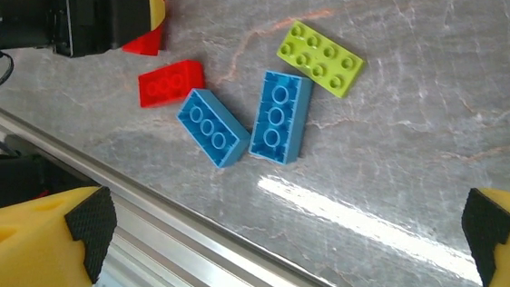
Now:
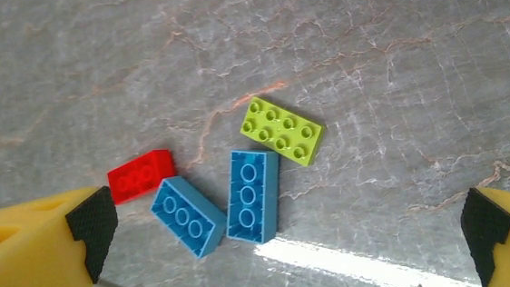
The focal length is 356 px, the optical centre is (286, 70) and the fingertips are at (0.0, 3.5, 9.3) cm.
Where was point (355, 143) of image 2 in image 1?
[395, 82]
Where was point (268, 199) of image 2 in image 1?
[296, 123]
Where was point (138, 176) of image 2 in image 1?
[168, 83]
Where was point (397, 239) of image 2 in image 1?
[421, 182]
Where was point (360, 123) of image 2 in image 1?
[404, 64]
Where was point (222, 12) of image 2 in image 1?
out of view
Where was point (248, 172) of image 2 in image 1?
[279, 94]
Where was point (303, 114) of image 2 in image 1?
[345, 46]
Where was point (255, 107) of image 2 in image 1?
[296, 31]
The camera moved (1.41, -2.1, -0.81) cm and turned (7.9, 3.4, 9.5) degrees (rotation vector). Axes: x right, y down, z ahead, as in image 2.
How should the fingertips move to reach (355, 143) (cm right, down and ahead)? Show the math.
In image 1: (395, 82)
Lens distortion: small
Without the rotation = (395, 82) rotated by (-7.9, -3.4, -9.5) degrees = (378, 114)
Disparity in y = 114 - 143 = -29 px
Pixels from centre = 114 - 70 = 44 px
Depth = (focal length * move down - pixels from centre * move ahead) / disparity = (356 * (-2.1) - 44 * (-0.81)) / (-29) = (-747.6 - (-35.64)) / (-29) = -711.96 / (-29) = 24.6 cm
Right of the camera = (x - centre x) * depth / focal length = (355 - 286) * 24.6 / 356 = 4.8 cm
Down from the camera = (y - centre y) * depth / focal length = (143 - 70) * 24.6 / 356 = 5.0 cm
From the fingertips = (right, down, depth) - fingertips = (4.8, 5.0, 24.6) - (0.0, 3.5, 9.3) = (4.8, 1.5, 15.3) cm
Would closing now pinch that exact spot? no
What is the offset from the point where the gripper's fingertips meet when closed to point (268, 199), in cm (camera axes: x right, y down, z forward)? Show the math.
In image 1: (296, 123)
Lens distortion: small
Without the rotation = (296, 123) rotated by (-7.9, -3.4, -9.5) degrees = (288, 174)
Disparity in y = 174 - 199 = -25 px
Pixels from centre = 174 - 70 = 104 px
Depth = (focal length * move down - pixels from centre * move ahead) / disparity = (356 * (-2.1) - 104 * (-0.81)) / (-25) = (-747.6 - (-84.24)) / (-25) = -663.36 / (-25) = 26.5 cm
Right of the camera = (x - centre x) * depth / focal length = (268 - 286) * 26.5 / 356 = -1.3 cm
Down from the camera = (y - centre y) * depth / focal length = (199 - 70) * 26.5 / 356 = 9.6 cm
From the fingertips = (right, down, depth) - fingertips = (-1.3, 9.6, 26.5) - (0.0, 3.5, 9.3) = (-1.3, 6.1, 17.2) cm
Would closing now pinch that exact spot? no
